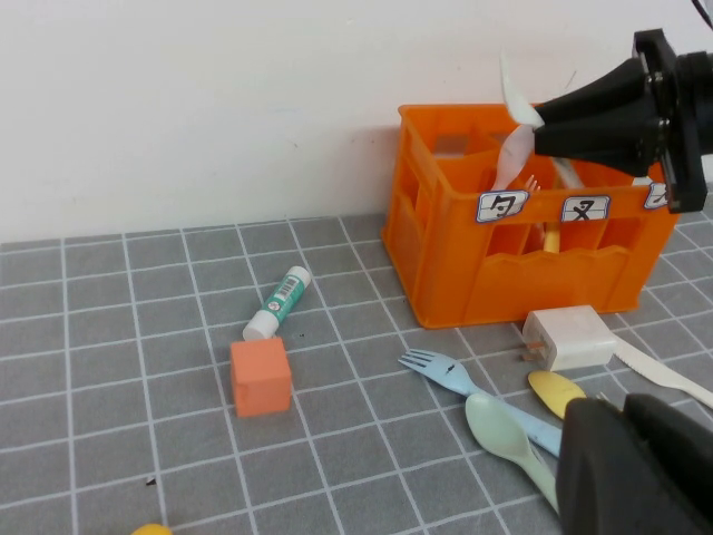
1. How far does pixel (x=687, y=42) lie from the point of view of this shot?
Maybe 25.8 in.
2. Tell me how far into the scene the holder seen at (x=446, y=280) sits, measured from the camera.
20.4 in, roughly.
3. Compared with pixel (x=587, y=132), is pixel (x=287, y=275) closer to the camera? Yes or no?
No
